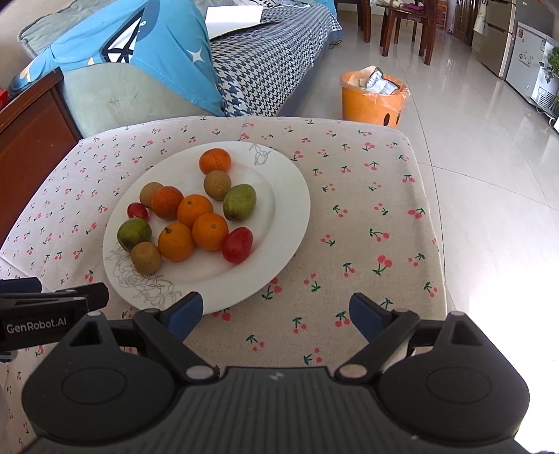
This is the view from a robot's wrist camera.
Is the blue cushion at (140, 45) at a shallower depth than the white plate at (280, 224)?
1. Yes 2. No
2
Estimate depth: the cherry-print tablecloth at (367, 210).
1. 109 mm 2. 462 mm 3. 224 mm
3
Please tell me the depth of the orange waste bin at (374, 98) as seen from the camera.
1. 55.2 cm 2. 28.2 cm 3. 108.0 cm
1
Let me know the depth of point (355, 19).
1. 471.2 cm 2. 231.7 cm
2
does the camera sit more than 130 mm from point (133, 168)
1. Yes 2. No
1
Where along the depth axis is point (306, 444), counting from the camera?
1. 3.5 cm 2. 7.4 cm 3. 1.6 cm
1
